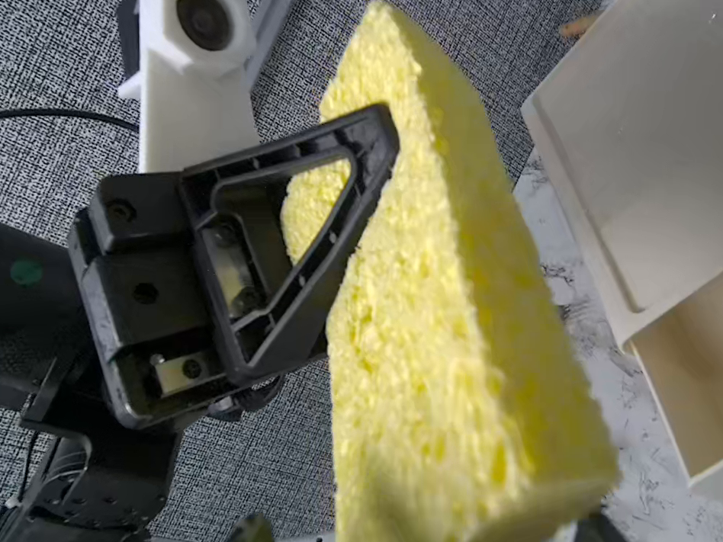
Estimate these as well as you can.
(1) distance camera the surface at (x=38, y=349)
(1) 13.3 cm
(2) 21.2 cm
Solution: (2)
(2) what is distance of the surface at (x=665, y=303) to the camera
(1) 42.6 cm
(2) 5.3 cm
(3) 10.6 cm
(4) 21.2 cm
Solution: (4)
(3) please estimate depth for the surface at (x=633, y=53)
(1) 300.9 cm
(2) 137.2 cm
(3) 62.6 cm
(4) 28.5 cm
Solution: (4)
